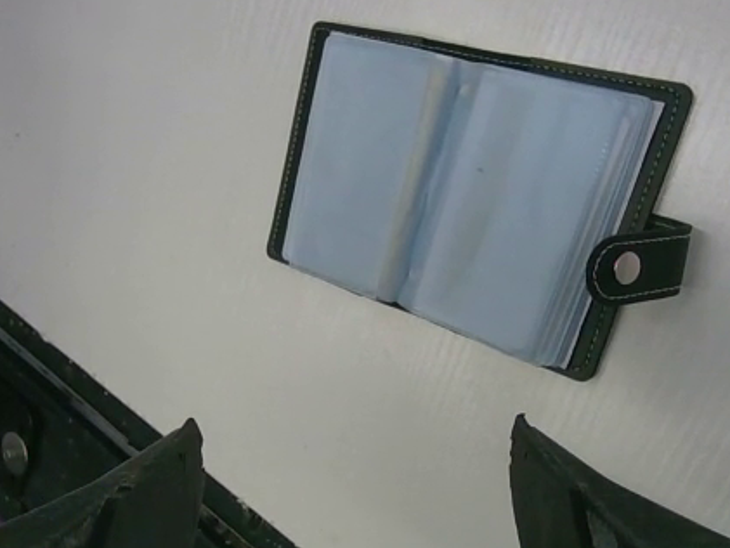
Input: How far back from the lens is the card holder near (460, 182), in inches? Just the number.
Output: 10.0
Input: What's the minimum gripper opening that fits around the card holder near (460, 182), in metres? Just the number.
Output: 0.102
